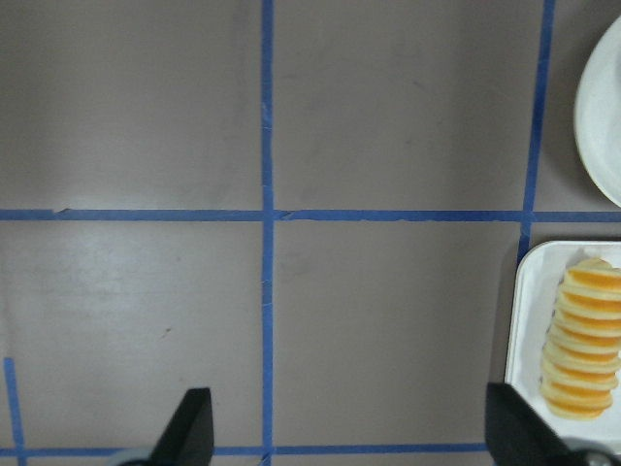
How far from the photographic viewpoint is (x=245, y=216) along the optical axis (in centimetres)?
40.8

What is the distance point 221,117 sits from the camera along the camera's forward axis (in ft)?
1.279

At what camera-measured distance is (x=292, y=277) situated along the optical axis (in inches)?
16.58

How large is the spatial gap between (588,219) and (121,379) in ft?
1.534

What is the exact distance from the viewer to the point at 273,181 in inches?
15.84

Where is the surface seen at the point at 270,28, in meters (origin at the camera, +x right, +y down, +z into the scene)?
(-0.035, -0.171, 0.376)

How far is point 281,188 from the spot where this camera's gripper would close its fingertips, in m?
0.265

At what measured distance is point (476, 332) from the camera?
1.435 feet

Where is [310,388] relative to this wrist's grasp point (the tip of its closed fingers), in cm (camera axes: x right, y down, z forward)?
(-1.4, 9.6, 28.5)

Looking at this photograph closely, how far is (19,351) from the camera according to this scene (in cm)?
42.8

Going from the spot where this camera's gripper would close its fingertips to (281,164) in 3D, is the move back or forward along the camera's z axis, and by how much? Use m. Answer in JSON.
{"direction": "forward", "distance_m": 0.239}

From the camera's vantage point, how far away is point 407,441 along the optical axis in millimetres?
460

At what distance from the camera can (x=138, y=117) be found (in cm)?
38.8

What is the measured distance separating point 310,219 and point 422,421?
0.236 metres

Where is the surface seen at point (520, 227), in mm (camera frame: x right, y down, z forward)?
(192, -5, 418)

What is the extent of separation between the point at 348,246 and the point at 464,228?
0.108 metres

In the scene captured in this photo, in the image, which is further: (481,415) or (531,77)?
(481,415)

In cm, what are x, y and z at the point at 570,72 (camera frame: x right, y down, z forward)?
(22.4, -14.0, 39.0)

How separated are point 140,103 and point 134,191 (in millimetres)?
76

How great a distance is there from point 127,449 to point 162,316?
0.493ft

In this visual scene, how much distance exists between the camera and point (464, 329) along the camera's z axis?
437mm

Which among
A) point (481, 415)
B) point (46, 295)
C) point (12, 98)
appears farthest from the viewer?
point (481, 415)

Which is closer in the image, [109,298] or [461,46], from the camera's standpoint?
[461,46]

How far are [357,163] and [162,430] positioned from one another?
32.4 centimetres

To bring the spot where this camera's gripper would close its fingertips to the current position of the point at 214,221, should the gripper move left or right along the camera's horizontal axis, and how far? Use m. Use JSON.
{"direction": "left", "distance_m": 0.100}

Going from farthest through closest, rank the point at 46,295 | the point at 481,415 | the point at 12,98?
the point at 481,415
the point at 46,295
the point at 12,98

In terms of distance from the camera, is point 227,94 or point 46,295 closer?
point 227,94
